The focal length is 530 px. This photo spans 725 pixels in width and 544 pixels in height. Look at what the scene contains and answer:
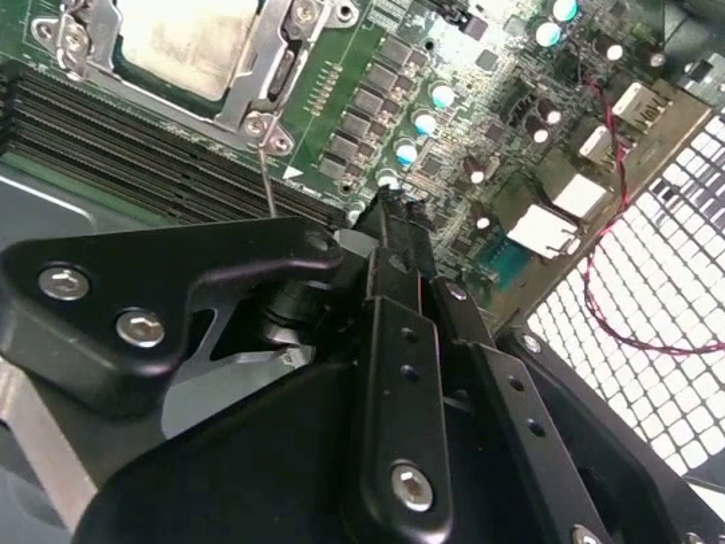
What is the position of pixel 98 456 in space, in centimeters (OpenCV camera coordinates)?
(-3.2, 2.2, 6.4)

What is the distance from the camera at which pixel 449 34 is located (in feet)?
0.616

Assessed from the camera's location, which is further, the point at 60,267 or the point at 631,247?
the point at 631,247

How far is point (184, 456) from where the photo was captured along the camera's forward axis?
61 millimetres

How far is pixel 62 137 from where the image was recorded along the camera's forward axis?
0.681 ft

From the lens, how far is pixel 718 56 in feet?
0.548

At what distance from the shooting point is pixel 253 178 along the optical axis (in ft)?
0.725

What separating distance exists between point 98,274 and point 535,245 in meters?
0.169

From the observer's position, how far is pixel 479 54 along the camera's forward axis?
192mm

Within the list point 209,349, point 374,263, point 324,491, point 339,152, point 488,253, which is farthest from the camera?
point 488,253

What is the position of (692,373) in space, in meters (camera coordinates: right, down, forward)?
(0.088, 0.027, 0.142)

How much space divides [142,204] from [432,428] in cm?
19.2

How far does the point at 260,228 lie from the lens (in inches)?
4.08

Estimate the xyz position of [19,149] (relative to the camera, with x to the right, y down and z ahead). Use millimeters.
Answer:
(-139, -50, 210)

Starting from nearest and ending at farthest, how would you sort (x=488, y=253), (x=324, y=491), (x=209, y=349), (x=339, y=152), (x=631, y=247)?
(x=324, y=491), (x=209, y=349), (x=631, y=247), (x=339, y=152), (x=488, y=253)

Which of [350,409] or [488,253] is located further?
[488,253]

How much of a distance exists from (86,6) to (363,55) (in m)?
0.098

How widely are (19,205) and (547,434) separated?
0.706 feet

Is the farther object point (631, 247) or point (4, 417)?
point (631, 247)

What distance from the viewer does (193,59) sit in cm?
18.6

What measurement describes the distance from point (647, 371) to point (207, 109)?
0.175m

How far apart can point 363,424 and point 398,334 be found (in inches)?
0.93

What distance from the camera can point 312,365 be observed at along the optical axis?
3.42 inches
